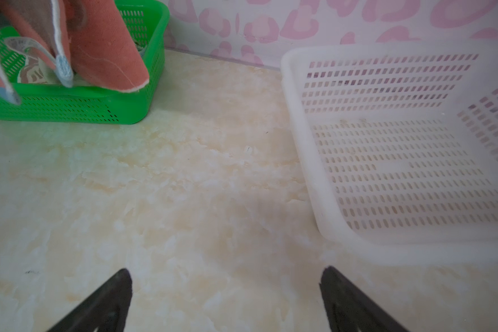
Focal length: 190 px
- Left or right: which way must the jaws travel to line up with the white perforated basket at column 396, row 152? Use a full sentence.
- To center on the white perforated basket at column 396, row 152, the arm must translate right.
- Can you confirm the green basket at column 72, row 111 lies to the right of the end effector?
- No.
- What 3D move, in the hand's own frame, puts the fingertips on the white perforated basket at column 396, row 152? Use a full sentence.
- The TCP reaches the white perforated basket at column 396, row 152 after a tool-frame translation of 0.272m right, 0.025m down and 0.213m forward.
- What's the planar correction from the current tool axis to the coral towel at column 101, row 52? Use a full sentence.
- In its own frame, the gripper should go toward the coral towel by 0.148m left and 0.102m up.
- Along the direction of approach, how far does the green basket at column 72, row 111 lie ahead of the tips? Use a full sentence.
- The green basket at column 72, row 111 lies ahead of the gripper tips, along the gripper axis, by 0.257m.
